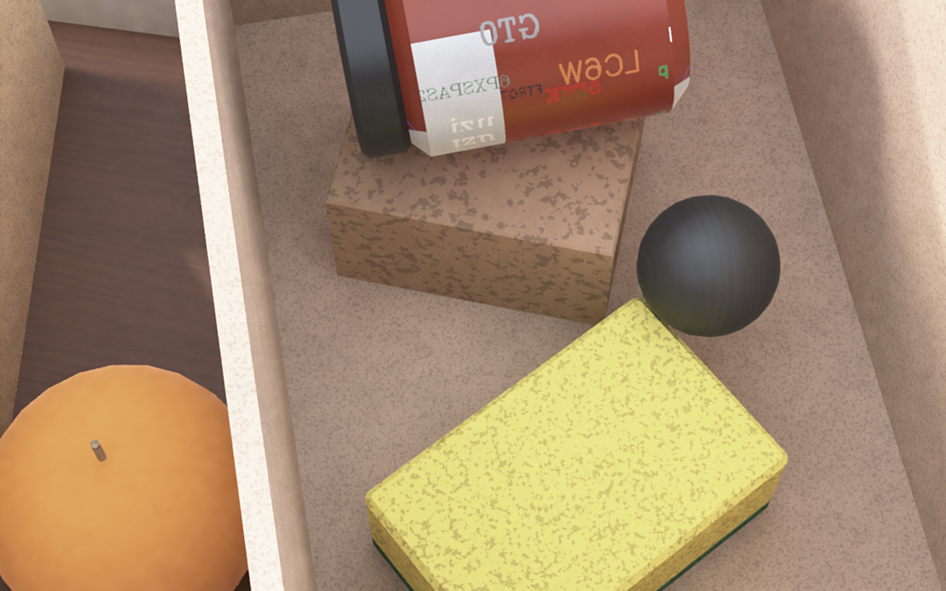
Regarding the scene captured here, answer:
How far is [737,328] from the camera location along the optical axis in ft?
1.716

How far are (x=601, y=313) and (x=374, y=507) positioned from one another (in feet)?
0.350

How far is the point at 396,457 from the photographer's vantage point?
0.555 meters

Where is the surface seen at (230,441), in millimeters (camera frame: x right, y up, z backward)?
(-69, -41, -499)

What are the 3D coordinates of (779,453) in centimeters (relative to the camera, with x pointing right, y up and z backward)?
(8.9, -4.6, -51.3)

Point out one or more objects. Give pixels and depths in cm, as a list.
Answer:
- ball [708,266]: 50.9 cm

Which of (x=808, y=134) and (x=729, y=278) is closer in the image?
(x=729, y=278)

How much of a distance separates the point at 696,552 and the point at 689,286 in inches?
3.18

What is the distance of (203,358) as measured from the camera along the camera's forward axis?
574 millimetres

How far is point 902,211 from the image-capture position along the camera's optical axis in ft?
1.689

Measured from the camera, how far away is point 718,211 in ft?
1.691

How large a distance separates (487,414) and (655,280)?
63 mm

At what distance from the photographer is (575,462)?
51.2cm

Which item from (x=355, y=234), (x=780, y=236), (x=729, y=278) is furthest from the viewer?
(x=780, y=236)

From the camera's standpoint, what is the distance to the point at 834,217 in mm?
585

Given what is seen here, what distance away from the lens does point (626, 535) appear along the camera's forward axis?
0.502 meters

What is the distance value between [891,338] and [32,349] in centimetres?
27.5

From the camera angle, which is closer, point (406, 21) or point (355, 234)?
point (406, 21)
